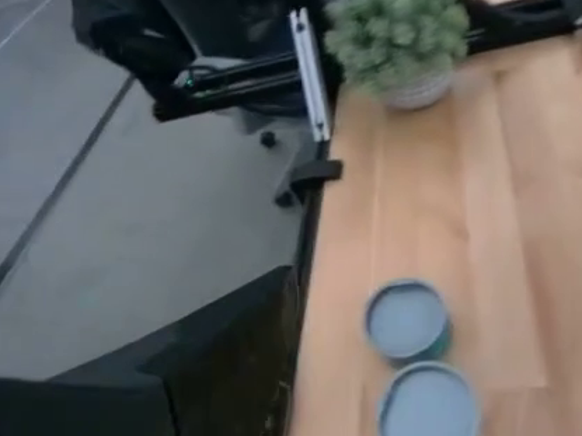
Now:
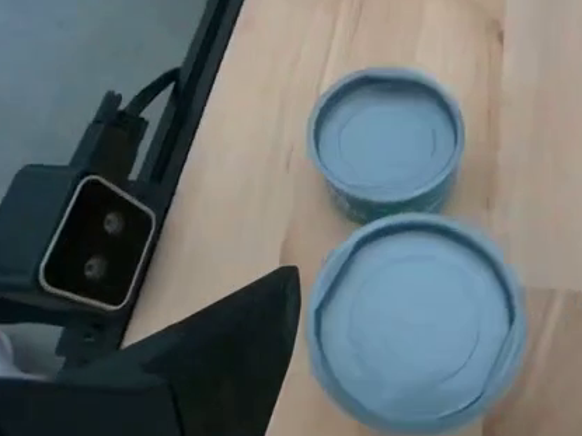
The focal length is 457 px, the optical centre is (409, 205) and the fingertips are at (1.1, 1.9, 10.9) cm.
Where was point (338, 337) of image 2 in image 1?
out of view
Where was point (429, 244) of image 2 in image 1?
[432, 378]
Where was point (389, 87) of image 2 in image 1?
[402, 290]
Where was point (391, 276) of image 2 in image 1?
[414, 401]
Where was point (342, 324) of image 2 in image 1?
[393, 430]
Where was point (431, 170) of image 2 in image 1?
[431, 332]
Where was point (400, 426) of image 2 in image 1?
out of view
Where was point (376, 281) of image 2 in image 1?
[406, 405]
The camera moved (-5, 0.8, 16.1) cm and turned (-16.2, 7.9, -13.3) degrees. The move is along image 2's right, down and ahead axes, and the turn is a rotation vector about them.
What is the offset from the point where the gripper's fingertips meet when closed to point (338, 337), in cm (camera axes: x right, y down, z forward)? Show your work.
Match in image 1: out of view, so can't triangulate
Depth by eye ~ 13.5 cm
Right of the camera = (x - centre x) * depth / focal length = (338 - 409) * 13.5 / 457 = -2.1 cm
Down from the camera = (y - centre y) * depth / focal length = (337 - 205) * 13.5 / 457 = 3.9 cm
From the fingertips = (right, down, depth) - fingertips = (-2.1, 3.9, 13.5) - (1.1, 1.9, 10.9) = (-3.2, 2.0, 2.6) cm
Would the fingertips close on that exact spot? no
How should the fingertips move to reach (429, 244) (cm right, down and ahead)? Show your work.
Match in image 1: (432, 378)
Lens distortion: small
Without the rotation = (432, 378) rotated by (16.2, -7.9, 13.3) degrees = (346, 236)
Parallax in x = 346 - 429 = -83 px
Pixels from centre = 346 - 409 = -63 px
Depth = (focal length * move right - pixels from centre * move ahead) / parallax = (457 * (-5) - (-63) * 16.1) / (-83) = (-2285 - (-1014.3)) / (-83) = -1270.7 / (-83) = 15.3 cm
Right of the camera = (x - centre x) * depth / focal length = (429 - 409) * 15.3 / 457 = 0.7 cm
Down from the camera = (y - centre y) * depth / focal length = (244 - 205) * 15.3 / 457 = 1.3 cm
From the fingertips = (right, down, depth) - fingertips = (0.7, 1.3, 15.3) - (1.1, 1.9, 10.9) = (-0.4, -0.6, 4.4) cm
Would the fingertips close on that exact spot? no
